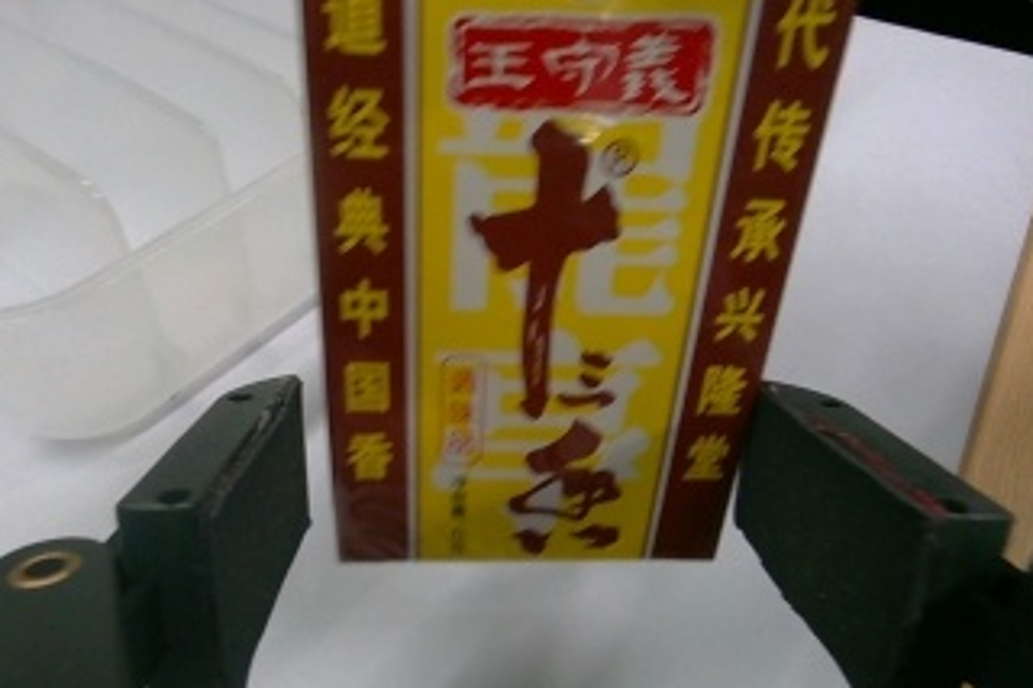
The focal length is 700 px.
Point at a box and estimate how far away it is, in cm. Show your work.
Location: (566, 143)
Edge pixels: (321, 279), (782, 279)
Apparent size = 782 - 321 = 461 px
Actual size ≈ 5.1 cm
Distance from the camera = focal length * actual size / apparent size = 700 * 5.1 / 461 = 7.7 cm
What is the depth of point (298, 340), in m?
0.199
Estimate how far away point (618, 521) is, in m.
0.091
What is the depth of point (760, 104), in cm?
6.9
